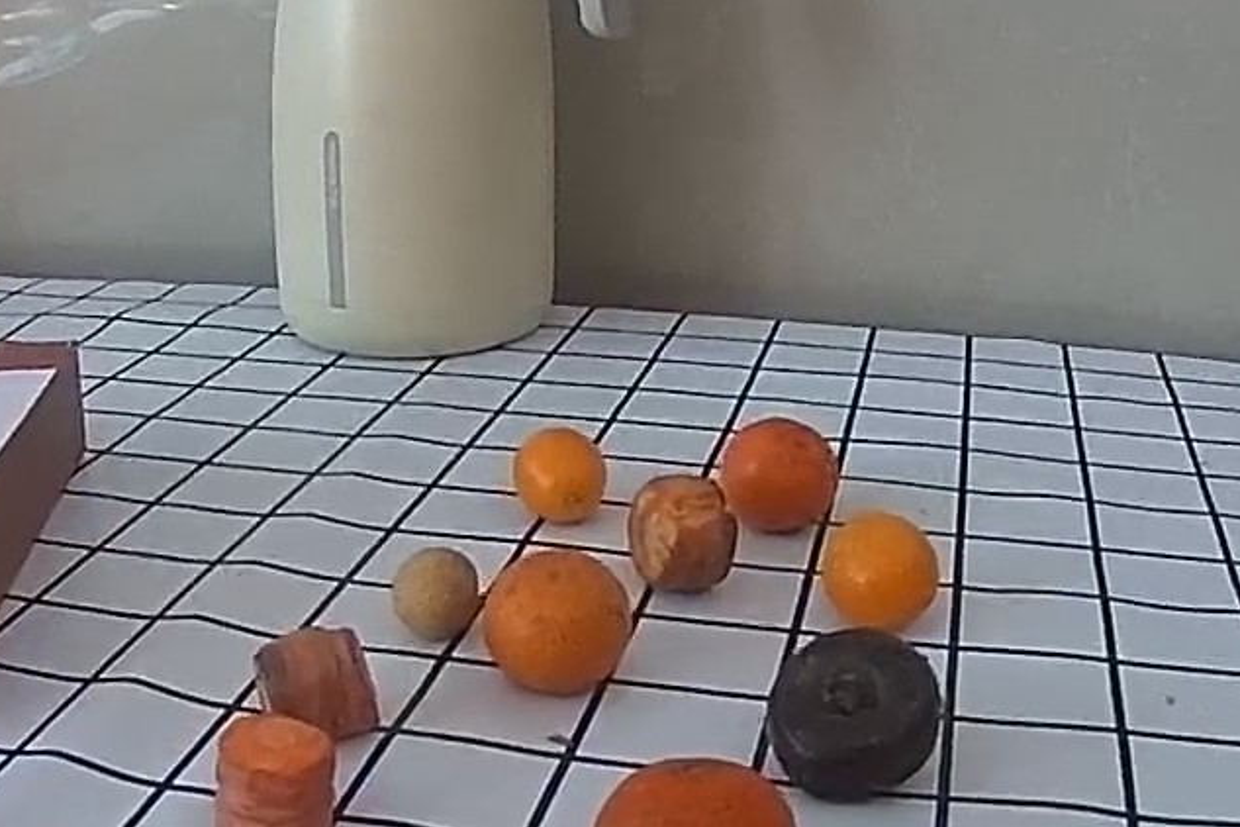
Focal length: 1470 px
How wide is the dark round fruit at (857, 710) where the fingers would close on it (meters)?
That'd be about 0.044 meters.
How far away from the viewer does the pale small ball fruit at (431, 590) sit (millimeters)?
I'd estimate 417 millimeters.
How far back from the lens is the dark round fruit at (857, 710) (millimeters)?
The camera is 352 millimeters from the dark round fruit at (857, 710).
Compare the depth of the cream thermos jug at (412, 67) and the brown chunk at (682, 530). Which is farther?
The cream thermos jug sits farther back.
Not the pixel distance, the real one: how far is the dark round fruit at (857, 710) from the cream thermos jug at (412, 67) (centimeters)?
It's about 39.4 centimeters.
